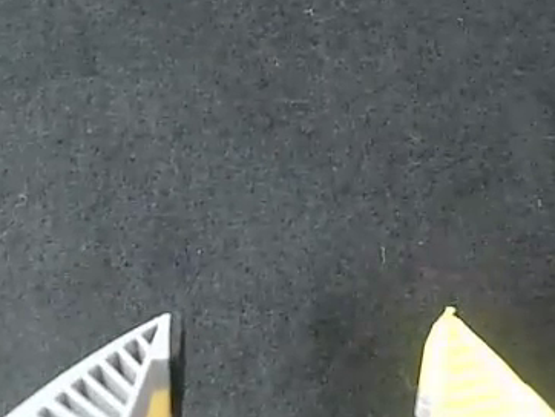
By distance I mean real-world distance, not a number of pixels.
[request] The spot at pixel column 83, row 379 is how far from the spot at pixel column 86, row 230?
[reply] About 11 cm.
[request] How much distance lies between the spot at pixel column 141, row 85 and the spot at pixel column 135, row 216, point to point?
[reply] About 5 cm.
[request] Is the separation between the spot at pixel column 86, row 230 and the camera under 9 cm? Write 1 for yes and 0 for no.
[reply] 0
